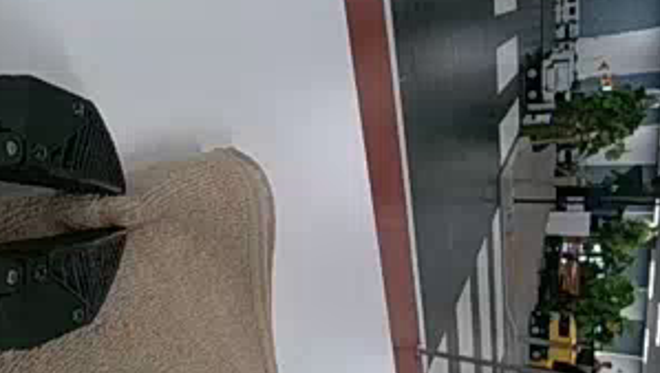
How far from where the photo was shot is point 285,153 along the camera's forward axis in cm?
33.9

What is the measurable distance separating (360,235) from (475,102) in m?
4.819

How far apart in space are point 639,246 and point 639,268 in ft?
1.598

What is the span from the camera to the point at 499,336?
6411 millimetres

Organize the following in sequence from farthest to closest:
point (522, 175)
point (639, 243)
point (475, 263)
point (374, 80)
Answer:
1. point (639, 243)
2. point (522, 175)
3. point (475, 263)
4. point (374, 80)

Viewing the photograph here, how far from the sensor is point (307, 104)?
0.364 metres

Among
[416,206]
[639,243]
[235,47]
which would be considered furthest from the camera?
[639,243]

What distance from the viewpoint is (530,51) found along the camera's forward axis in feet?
29.960

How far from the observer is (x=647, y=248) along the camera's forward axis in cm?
1109.6

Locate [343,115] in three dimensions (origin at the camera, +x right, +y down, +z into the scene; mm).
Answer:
(10, -60, 415)

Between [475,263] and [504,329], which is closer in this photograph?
[475,263]

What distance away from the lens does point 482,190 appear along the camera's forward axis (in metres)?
5.328

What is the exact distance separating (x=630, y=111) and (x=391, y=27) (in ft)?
23.585

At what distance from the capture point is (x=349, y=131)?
42.7 centimetres

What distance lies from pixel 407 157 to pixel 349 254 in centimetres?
275.4

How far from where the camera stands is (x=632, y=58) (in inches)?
465.60

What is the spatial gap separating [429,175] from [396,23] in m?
1.123

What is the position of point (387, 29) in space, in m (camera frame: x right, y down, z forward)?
(0.321, -0.901, 2.847)

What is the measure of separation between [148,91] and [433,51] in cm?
364.9

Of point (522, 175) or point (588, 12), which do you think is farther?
point (588, 12)

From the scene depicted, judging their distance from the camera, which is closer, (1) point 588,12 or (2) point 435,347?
(2) point 435,347

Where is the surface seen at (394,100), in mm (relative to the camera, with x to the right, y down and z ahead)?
(371, -510, 2929)

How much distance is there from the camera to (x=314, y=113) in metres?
0.373
